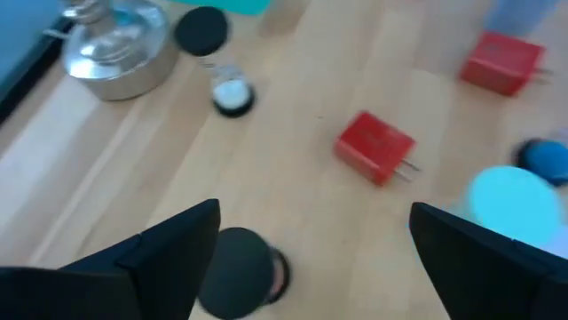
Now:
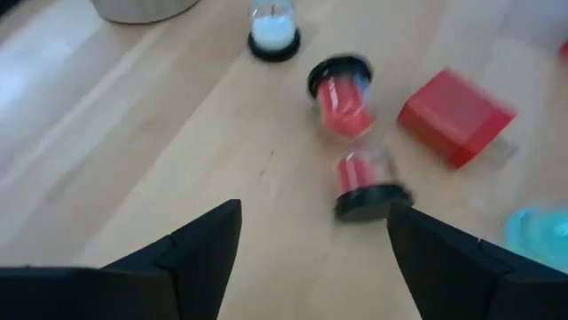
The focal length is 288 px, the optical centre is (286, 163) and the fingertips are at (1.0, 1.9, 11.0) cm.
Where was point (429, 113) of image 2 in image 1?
[351, 149]
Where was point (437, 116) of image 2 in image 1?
[358, 150]
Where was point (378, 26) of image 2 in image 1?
[317, 72]
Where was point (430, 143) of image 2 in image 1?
[358, 169]
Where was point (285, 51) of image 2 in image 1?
[244, 106]
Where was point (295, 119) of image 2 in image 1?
[259, 161]
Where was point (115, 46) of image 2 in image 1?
[112, 119]
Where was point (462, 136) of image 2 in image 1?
[376, 164]
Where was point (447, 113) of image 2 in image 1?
[365, 147]
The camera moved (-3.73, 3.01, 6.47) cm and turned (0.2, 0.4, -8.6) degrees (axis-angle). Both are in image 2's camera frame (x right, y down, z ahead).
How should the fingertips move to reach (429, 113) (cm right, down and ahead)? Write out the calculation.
Same point in image 1: (351, 149)
Lens distortion: small
With the camera's turn undone = (351, 149) rotated by (-0.2, -0.4, 8.6) degrees = (350, 160)
Disparity in x = 350 - 429 = -79 px
Pixels from centre = 350 - 286 = 64 px
Depth = (focal length · move right - pixels from centre · move ahead) / disparity = (288 · (-3.73) - 64 · 6.47) / (-79) = (-1074.24 - 414.08) / (-79) = -1488.32 / (-79) = 18.8 cm
Right of the camera = (x - centre x) · depth / focal length = (429 - 286) · 18.8 / 288 = 9.3 cm
Down from the camera = (y - centre y) · depth / focal length = (113 - 163) · 18.8 / 288 = -3.3 cm
From the fingertips = (right, down, depth) - fingertips = (9.3, -3.3, 18.8) - (1.0, 1.9, 11.0) = (8.3, -5.2, 7.8) cm
Is that point where the fingertips would close? no
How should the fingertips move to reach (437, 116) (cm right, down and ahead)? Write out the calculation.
Same point in image 1: (358, 150)
Lens distortion: small
With the camera's turn undone = (358, 150) rotated by (-0.2, -0.4, 8.6) degrees = (357, 162)
Disparity in x = 357 - 437 = -80 px
Pixels from centre = 357 - 286 = 71 px
Depth = (focal length · move right - pixels from centre · move ahead) / disparity = (288 · (-3.73) - 71 · 6.47) / (-80) = (-1074.24 - 459.37) / (-80) = -1533.61 / (-80) = 19.2 cm
Right of the camera = (x - centre x) · depth / focal length = (437 - 286) · 19.2 / 288 = 10.1 cm
Down from the camera = (y - centre y) · depth / focal length = (116 - 163) · 19.2 / 288 = -3.1 cm
From the fingertips = (right, down, depth) - fingertips = (10.1, -3.1, 19.2) - (1.0, 1.9, 11.0) = (9.1, -5.0, 8.2) cm
Is that point where the fingertips would close? no
